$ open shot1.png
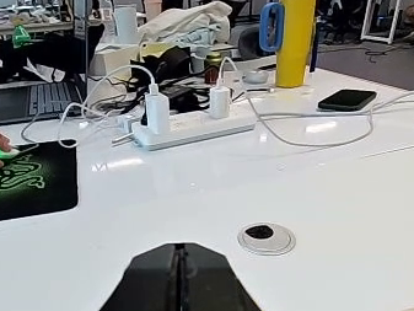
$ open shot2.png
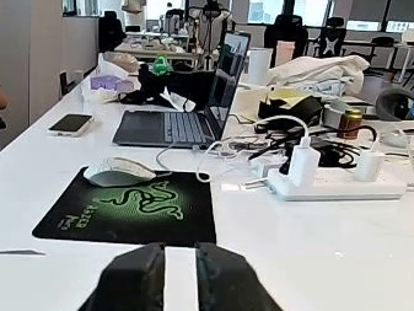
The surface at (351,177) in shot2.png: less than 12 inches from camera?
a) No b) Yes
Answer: a)
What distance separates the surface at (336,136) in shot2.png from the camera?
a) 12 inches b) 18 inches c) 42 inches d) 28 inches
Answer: c)
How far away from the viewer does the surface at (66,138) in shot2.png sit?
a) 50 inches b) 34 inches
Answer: b)
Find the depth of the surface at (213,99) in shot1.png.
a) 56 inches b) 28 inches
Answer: b)
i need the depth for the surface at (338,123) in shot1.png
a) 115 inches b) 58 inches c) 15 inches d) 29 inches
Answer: d)
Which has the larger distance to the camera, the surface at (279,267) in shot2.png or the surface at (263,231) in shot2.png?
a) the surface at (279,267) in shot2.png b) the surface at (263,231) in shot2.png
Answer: b)
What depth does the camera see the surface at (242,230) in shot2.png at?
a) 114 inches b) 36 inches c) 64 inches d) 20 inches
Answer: d)
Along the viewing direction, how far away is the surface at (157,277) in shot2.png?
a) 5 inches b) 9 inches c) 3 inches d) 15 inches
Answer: c)
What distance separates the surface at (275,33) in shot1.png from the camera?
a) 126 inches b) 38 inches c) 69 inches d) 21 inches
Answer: b)
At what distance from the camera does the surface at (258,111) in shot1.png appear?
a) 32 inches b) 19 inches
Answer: a)
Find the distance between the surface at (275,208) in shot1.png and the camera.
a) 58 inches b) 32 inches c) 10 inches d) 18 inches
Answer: d)
